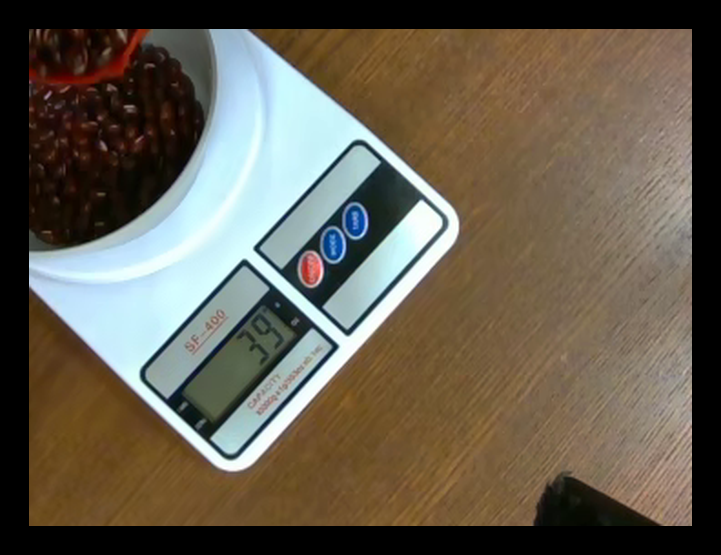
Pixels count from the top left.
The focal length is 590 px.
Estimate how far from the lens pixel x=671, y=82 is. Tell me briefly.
From the viewpoint of this photo, pixel x=671, y=82 is 0.305 m away.

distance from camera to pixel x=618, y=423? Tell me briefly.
Pixel x=618, y=423 appears at a camera distance of 0.275 m.

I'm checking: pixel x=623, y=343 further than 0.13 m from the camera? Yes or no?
yes

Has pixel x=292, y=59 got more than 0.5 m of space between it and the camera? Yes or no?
no

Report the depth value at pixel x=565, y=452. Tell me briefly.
Pixel x=565, y=452 lies at roughly 0.271 m from the camera.

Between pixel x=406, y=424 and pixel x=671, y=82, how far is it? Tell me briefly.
Straight-line distance, pixel x=671, y=82 to pixel x=406, y=424: 0.204 m.

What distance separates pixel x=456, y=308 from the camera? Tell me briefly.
Looking through the camera, pixel x=456, y=308 is about 0.278 m away.

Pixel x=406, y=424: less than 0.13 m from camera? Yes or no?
no

